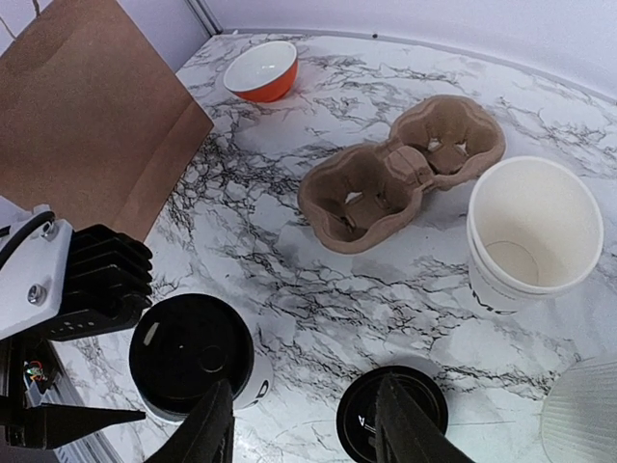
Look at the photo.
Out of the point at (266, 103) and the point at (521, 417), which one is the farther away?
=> The point at (266, 103)
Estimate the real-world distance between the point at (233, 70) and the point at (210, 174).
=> Approximately 6.8 inches
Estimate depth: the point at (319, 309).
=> Approximately 12.3 inches
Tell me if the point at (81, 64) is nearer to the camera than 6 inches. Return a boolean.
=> False
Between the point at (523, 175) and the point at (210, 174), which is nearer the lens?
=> The point at (523, 175)
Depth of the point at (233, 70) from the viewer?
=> Approximately 18.6 inches
